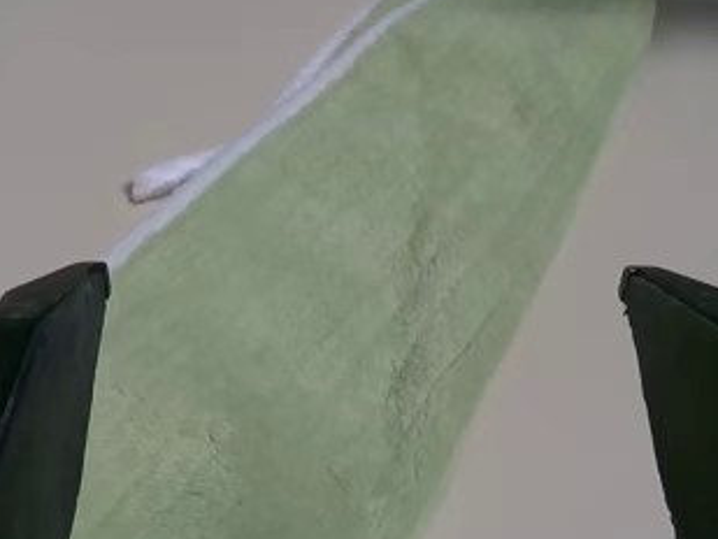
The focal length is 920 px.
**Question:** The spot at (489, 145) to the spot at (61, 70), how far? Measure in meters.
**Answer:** 0.170 m

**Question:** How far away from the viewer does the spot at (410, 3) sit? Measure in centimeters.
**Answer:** 42.9 cm

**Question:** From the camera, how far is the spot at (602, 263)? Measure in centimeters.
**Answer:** 35.6 cm

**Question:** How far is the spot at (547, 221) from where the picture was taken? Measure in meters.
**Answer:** 0.359 m

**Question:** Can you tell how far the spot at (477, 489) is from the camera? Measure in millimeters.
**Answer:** 274 mm

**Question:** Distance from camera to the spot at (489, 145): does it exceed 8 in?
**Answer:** yes

